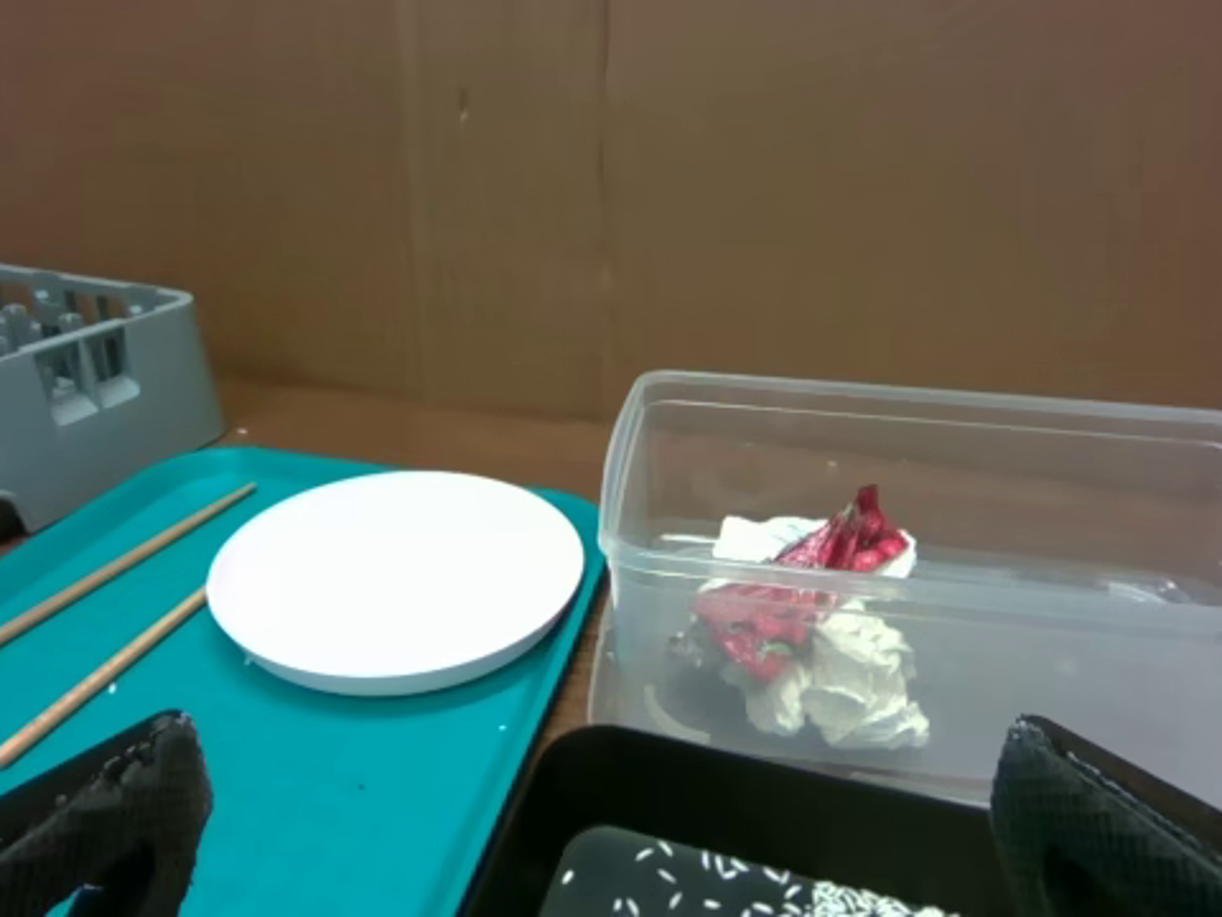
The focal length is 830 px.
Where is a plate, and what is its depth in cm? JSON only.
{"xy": [395, 576], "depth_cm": 43.3}
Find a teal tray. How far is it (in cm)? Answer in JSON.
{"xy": [362, 780], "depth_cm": 31.8}
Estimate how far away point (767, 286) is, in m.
0.575
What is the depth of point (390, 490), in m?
0.491
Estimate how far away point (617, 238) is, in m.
0.585
